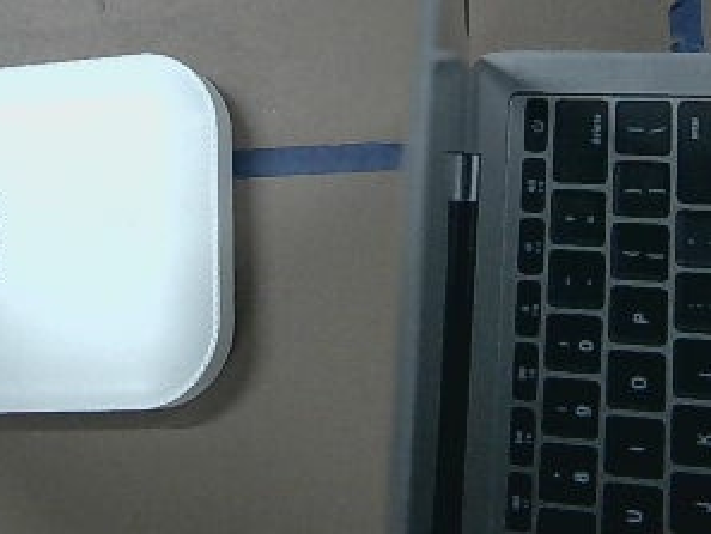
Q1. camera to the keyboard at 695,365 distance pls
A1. Depth: 0.34 m.

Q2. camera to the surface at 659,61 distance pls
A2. Depth: 0.35 m.

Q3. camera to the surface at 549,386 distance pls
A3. Depth: 0.35 m.

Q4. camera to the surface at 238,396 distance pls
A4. Depth: 0.38 m.

